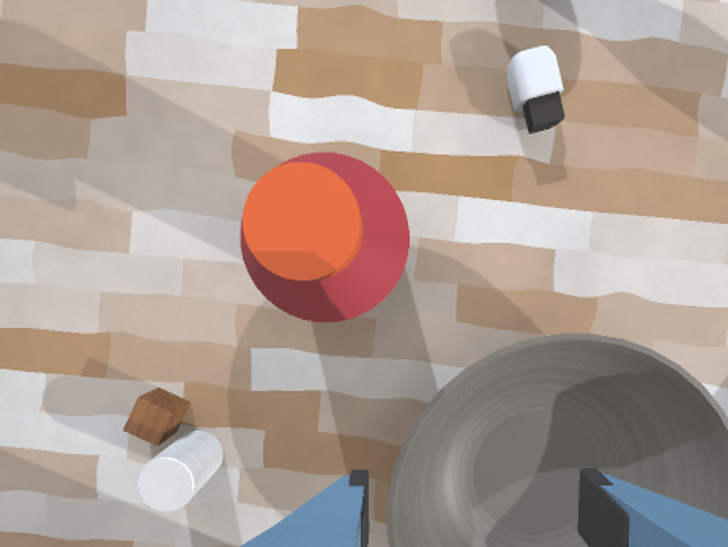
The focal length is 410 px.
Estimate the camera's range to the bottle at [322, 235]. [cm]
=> 10.8 cm
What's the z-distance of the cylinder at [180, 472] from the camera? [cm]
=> 20.7 cm
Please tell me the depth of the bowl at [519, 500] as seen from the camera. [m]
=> 0.230 m
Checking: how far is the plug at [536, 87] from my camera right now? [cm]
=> 21.9 cm
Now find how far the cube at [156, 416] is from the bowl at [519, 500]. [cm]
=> 21.2 cm
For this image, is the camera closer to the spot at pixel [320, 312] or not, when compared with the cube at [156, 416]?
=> Yes
